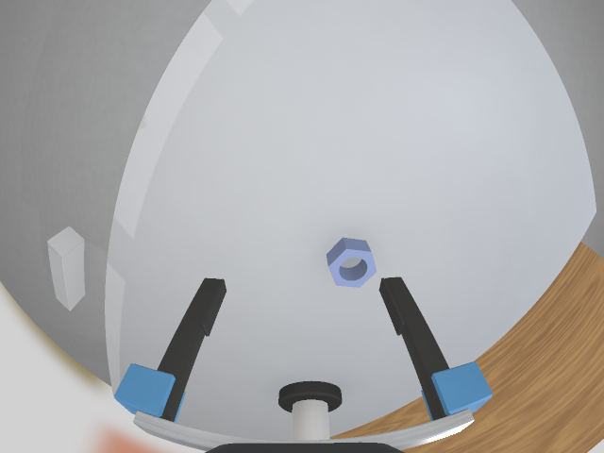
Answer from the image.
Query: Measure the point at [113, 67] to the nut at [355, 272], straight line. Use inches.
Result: 54.4 inches
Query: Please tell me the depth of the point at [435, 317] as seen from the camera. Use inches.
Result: 8.4 inches
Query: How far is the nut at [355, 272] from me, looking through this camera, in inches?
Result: 6.9 inches
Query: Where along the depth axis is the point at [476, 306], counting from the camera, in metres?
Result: 0.209 metres
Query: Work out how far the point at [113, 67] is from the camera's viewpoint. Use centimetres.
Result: 70.3 centimetres
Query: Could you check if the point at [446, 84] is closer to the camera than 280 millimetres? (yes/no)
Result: yes
